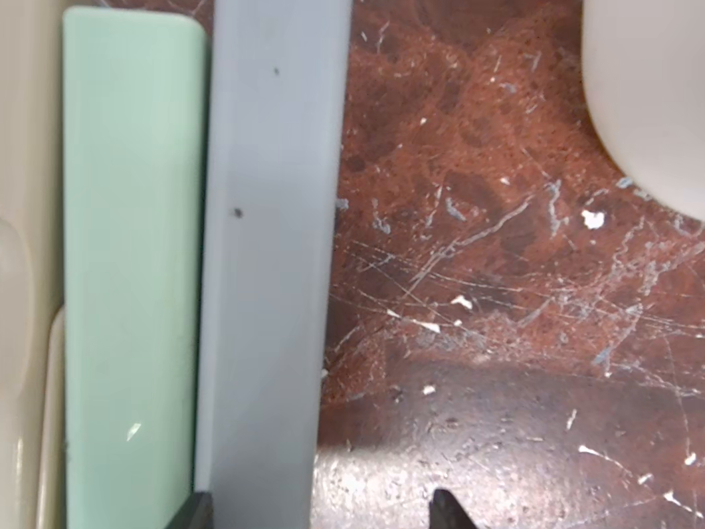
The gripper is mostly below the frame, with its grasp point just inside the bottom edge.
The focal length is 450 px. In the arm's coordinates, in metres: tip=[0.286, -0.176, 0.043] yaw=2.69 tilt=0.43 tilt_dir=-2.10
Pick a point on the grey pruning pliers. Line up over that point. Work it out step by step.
Grey pruning pliers: pixel (270, 281)
Where the gripper would land: (319, 515)
Gap right in the image ≈ -0.011 m
Gap up in the image ≈ 0.047 m
Image right, in the arm's axes = (cos(yaw), sin(yaw)) = (cos(2.69), sin(2.69)) = (-0.900, 0.436)
Image up, in the arm's axes = (-sin(yaw), cos(yaw)) = (-0.436, -0.900)
Move = gap right × image right + gap up × image up = -0.011 × (-0.900, 0.436) + 0.047 × (-0.436, -0.900) = (-0.011, -0.047) m
Target = tip + move = (0.286, -0.176) + (-0.011, -0.047) = (0.275, -0.223) m
Distance to move = √((-0.011)² + (-0.047)²) = 0.048 m
Lined up before moving (within 0.02 m)? 0.048 ≥ 0.02, so no
